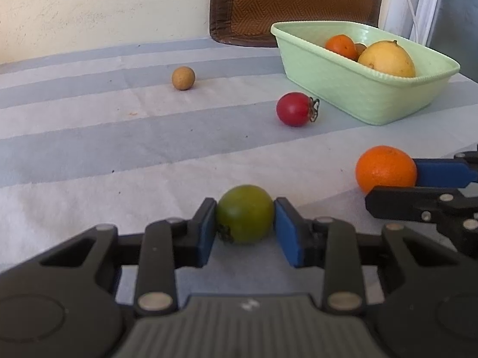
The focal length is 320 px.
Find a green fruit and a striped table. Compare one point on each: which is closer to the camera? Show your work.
Green fruit: at (244, 214), depth ≈ 14.1 cm
Striped table: at (26, 162), depth ≈ 18.8 cm
Depths: 14.1 < 18.8
Closer: green fruit
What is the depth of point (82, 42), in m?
0.42
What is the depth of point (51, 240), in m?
0.14
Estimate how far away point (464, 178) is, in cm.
16.3
